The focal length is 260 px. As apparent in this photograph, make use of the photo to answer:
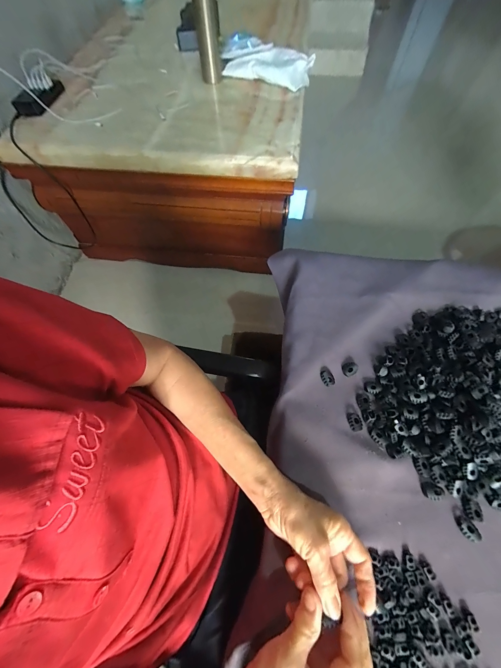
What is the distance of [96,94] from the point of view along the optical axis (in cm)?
90.1

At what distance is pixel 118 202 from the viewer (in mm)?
890

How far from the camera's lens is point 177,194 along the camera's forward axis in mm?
814

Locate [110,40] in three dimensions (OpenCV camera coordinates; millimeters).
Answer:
(-607, -1278, 1110)

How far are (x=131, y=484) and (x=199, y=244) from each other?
3.130 ft

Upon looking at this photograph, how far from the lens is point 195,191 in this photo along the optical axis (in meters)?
0.795

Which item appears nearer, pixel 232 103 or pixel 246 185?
pixel 246 185

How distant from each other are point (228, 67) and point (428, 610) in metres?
1.380

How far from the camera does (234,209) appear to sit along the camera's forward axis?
0.839 m

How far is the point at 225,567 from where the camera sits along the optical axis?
357 millimetres

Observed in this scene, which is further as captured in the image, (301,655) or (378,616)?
(378,616)

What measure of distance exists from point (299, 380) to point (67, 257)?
125.1cm

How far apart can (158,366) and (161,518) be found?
0.159m

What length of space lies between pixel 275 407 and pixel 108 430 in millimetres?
233

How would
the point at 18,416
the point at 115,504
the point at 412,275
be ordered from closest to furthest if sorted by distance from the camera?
1. the point at 18,416
2. the point at 115,504
3. the point at 412,275

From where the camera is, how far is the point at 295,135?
28.46 inches

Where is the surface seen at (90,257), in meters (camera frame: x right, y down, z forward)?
(-0.742, -0.354, 1.185)

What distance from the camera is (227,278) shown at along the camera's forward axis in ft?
3.838

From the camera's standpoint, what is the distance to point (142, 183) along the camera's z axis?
31.36 inches

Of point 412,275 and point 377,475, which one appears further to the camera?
point 412,275

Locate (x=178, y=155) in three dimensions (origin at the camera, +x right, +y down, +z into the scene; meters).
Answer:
(-0.201, -0.500, 0.716)

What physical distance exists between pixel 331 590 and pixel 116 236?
1218 millimetres

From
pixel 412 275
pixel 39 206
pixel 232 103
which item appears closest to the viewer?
pixel 412 275
